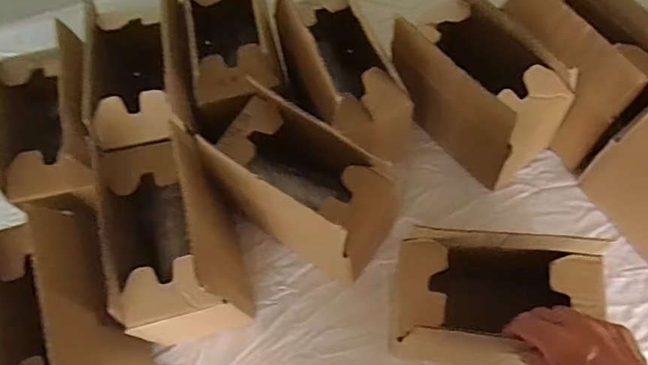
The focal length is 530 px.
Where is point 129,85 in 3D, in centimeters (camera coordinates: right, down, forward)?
(-25.9, -13.0, 73.2)

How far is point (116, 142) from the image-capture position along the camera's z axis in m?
0.57

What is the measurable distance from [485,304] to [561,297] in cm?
6.9

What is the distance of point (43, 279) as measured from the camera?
453mm

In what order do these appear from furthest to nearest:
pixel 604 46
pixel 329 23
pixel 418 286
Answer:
pixel 329 23
pixel 604 46
pixel 418 286

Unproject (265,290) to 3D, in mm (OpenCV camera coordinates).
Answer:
(-66, 123, 607)

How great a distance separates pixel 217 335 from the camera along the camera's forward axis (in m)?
0.58

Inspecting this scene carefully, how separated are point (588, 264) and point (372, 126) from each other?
0.24 metres

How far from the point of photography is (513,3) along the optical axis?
56.9cm

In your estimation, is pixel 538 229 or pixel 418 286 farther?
pixel 538 229

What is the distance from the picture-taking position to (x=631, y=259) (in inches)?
22.75

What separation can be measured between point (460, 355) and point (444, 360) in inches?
0.68

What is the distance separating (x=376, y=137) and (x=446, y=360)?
246 millimetres

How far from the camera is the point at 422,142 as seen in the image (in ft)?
2.16

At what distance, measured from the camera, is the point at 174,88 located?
54.8 centimetres

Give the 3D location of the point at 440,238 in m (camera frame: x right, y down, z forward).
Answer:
(0.102, 0.049, 0.456)

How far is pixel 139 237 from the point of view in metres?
0.57

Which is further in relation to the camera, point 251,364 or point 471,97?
point 251,364

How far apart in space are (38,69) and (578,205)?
62.8cm

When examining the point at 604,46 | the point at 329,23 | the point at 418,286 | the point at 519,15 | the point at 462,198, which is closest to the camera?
the point at 418,286

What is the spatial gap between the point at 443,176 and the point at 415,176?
0.114ft

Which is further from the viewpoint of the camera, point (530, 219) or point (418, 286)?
point (530, 219)

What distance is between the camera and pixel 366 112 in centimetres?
54.2
